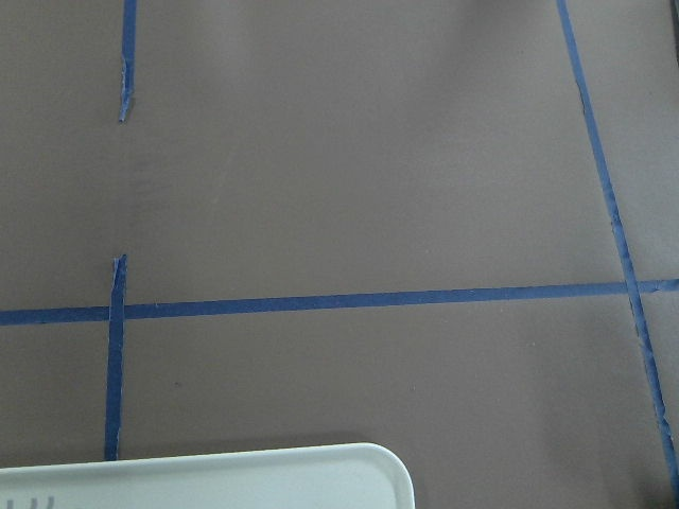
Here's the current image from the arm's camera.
So how far away from us is the spot at <654, 405> in this picture in millimeters? Leave out the unit.

384

Can you tell me which is farther away, the spot at <344, 492> or the spot at <470, 125>?

spot at <470, 125>

In this picture, how far from the camera is the spot at <247, 459> in millimeters? Leave out the unit.

323

what's the real distance the spot at <385, 335> to the spot at <654, 405>
Use millimeters. Leave out the unit.

221

need distance the spot at <344, 492> to the spot at <470, 125>
Use millimeters. Leave out the unit.

307

What's the distance from my viewpoint to the spot at <385, 335> in millimeters? Leave out the unit.

365

Where along the depth axis is the spot at <230, 432>, counting from the camera in millimeters? Leave out the unit.

330

Say the depth of the spot at <228, 265>. Use millimeters. Leave out the unit.

359

